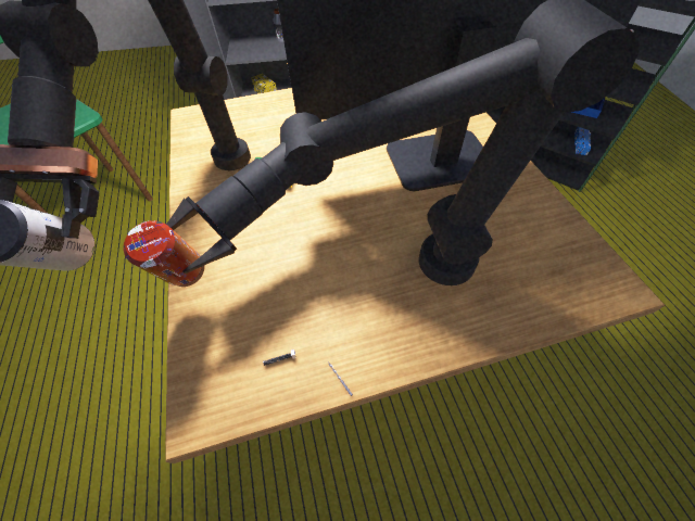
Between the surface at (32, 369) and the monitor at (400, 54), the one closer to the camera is the monitor at (400, 54).
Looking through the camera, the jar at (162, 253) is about 0.424 m away.
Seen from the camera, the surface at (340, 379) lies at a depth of 0.513 m.
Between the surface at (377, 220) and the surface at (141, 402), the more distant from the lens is the surface at (141, 402).
